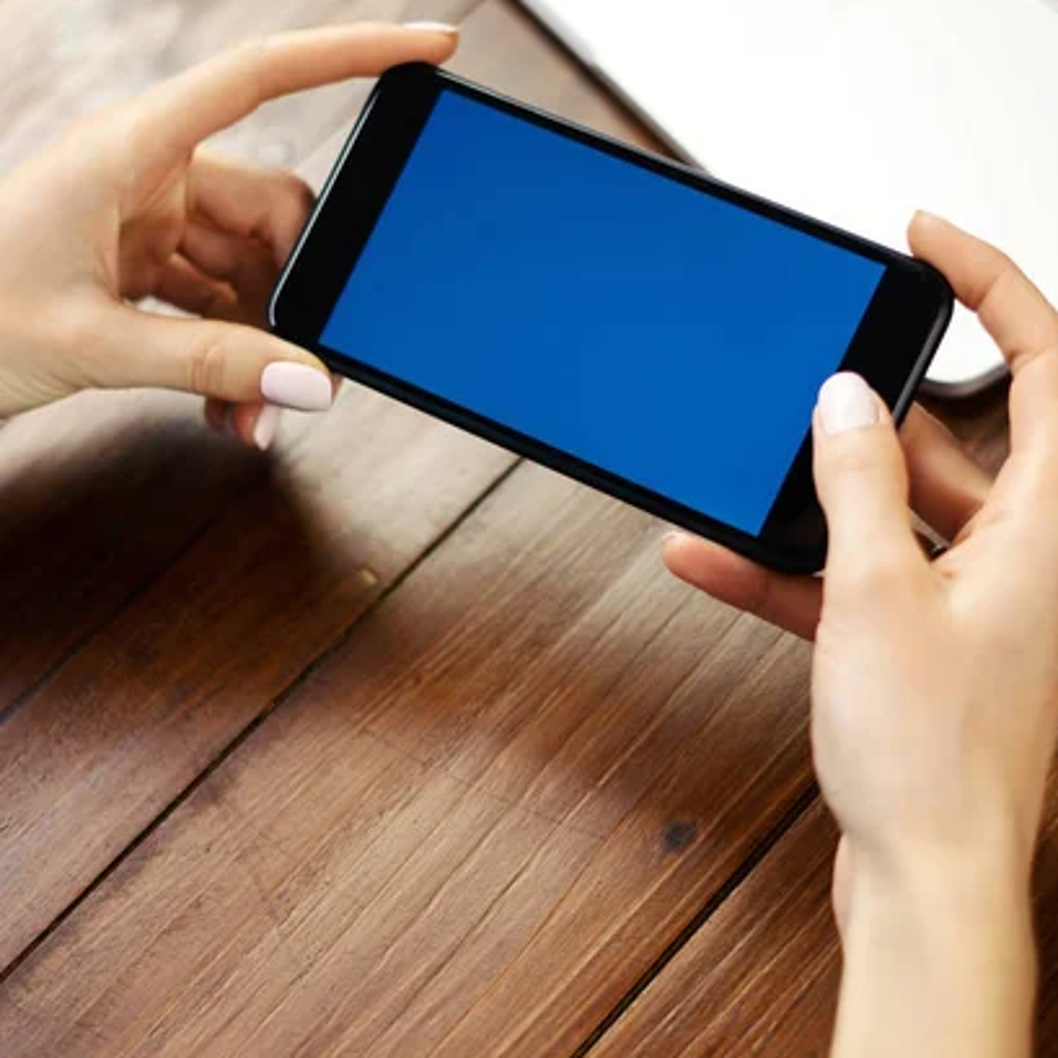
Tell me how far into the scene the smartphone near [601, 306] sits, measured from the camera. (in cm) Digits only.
60.6
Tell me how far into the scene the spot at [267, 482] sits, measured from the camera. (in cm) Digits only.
65.3
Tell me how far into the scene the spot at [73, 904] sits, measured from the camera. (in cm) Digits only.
60.5
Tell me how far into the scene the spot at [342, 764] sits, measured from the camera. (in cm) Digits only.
61.7
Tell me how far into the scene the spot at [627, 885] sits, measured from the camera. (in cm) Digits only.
60.1
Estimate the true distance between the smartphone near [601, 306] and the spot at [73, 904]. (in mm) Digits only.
205
